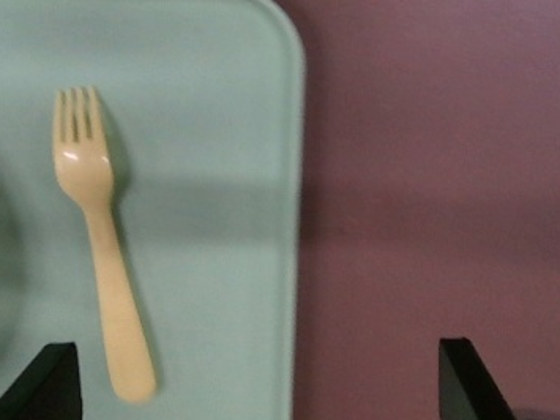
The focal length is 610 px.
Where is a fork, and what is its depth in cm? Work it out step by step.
Position in the image: (84, 172)
Opposite edges: (68, 90), (131, 401)
Size in pixels = √((131 - 68)² + (401 - 90)²) = 317 px
True size ≈ 15.7 cm
Depth = focal length · true size / size in pixels = 610 · 15.7 / 317 = 30.2 cm
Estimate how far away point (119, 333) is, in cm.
29.7
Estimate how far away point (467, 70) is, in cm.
26.3
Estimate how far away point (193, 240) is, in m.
0.287
